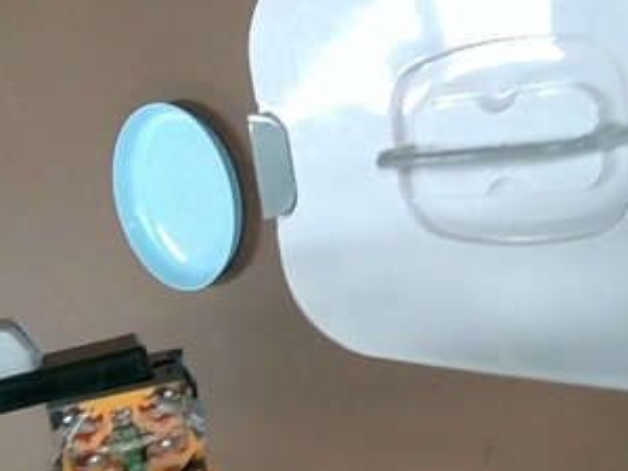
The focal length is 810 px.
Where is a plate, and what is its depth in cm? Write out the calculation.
Location: (174, 174)
Endpoints: (154, 103), (200, 287)
Apparent span = √((200 - 154)² + (287 - 103)²) = 190 px
Actual span ≈ 18.4 cm
Depth = focal length · actual span / apparent span = 810 · 18.4 / 190 = 78.4 cm
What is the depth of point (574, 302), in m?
0.39
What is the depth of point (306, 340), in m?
0.73
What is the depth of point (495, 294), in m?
0.42
